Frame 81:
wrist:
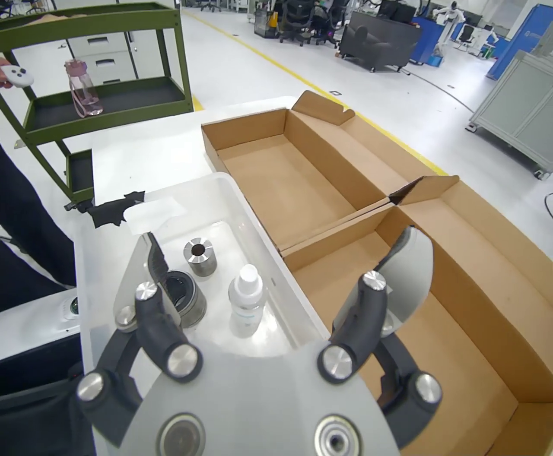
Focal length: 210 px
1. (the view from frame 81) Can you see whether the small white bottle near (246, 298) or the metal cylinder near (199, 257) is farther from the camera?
The metal cylinder
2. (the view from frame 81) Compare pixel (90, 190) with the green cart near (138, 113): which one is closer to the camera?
The green cart near (138, 113)
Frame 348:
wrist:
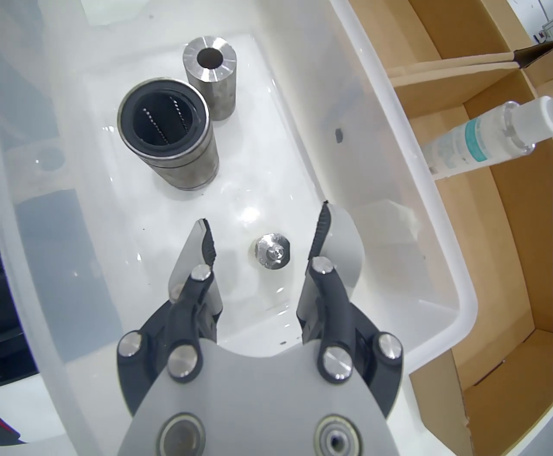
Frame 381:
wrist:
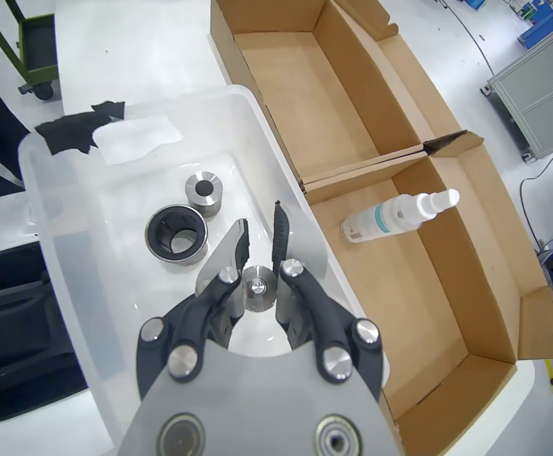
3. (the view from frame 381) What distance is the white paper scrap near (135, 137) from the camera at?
7.9 inches
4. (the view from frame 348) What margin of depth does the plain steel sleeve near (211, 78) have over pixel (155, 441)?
4.0 inches
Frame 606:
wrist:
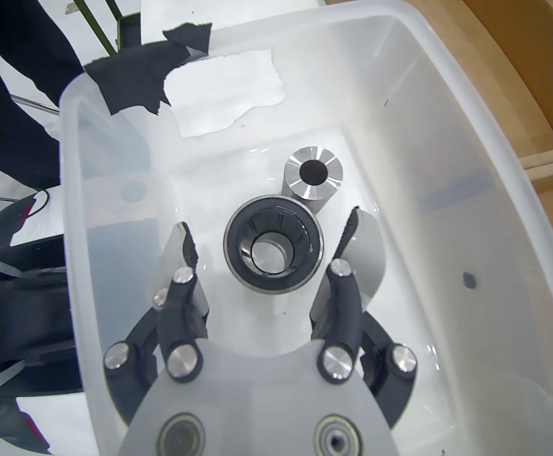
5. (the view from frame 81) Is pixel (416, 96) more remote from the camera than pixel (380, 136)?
Yes
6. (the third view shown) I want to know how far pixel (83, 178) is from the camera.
8.5 inches
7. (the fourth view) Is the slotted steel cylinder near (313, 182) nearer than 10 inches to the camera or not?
Yes
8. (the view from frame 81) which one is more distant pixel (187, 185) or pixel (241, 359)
Pixel (187, 185)
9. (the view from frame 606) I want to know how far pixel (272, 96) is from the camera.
5.9 inches
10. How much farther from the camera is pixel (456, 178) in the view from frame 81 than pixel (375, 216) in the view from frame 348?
10.0 inches
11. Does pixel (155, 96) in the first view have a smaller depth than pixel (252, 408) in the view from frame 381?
No
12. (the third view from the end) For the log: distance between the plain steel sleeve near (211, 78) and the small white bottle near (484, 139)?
7.7 inches
